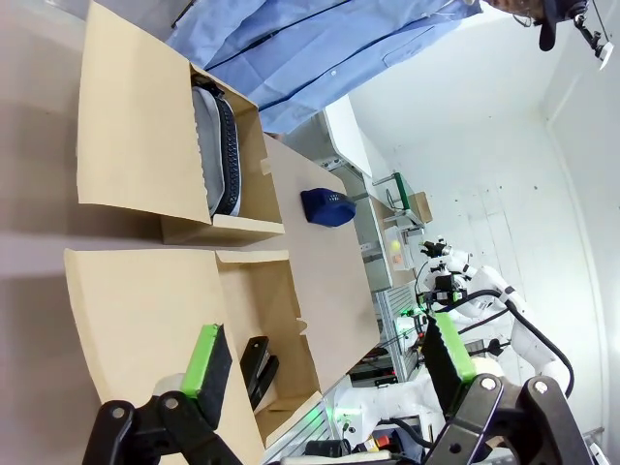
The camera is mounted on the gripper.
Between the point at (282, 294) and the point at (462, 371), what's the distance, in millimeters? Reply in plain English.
Straight-line distance, the point at (282, 294) to the point at (462, 371): 471 millimeters.
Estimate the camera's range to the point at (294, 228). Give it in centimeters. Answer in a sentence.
The camera is separated from the point at (294, 228) by 80.3 centimeters.
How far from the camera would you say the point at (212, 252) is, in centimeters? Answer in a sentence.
The range from the camera to the point at (212, 252) is 38.6 centimeters.
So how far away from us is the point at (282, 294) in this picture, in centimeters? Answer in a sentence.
Relative to the camera, the point at (282, 294) sits at a depth of 55.9 centimeters.
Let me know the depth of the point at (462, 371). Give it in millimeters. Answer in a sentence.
From the viewpoint of this photo, the point at (462, 371) is 99 millimeters away.
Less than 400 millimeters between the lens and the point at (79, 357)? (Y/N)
Y.
